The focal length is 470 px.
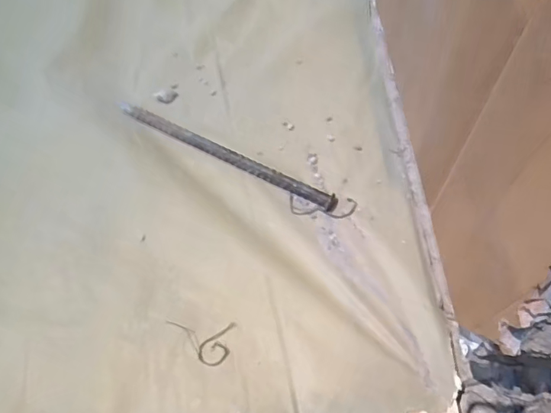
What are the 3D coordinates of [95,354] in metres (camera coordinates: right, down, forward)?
(-0.197, 0.162, 0.514)

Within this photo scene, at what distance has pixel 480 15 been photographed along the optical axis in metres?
0.765

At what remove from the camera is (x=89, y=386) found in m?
0.497

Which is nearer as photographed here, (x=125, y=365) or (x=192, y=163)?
(x=125, y=365)

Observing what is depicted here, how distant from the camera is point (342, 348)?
1.647ft

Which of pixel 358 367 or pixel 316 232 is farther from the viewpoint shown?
pixel 316 232

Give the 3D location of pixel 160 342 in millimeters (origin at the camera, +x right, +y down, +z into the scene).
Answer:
(-126, 149, 515)

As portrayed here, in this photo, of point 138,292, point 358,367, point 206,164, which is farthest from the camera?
point 206,164

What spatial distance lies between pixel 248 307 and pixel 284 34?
42.9cm

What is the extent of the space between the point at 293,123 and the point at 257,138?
0.177 feet

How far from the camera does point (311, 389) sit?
0.484m

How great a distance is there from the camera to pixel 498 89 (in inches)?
30.63

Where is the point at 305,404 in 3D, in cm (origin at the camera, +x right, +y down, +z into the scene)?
(3.1, 20.1, 47.9)

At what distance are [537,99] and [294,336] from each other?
1.837 feet

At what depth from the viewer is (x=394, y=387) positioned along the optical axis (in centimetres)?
48.3

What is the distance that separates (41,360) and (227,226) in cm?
25.2

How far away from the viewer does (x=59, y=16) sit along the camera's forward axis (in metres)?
1.059

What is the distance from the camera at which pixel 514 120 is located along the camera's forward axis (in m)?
0.772

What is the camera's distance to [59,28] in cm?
105.7

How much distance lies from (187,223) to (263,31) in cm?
34.5

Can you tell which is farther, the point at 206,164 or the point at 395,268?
the point at 206,164

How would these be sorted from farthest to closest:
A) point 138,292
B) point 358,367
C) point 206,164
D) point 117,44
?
point 117,44
point 206,164
point 138,292
point 358,367

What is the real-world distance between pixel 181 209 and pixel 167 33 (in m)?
0.324
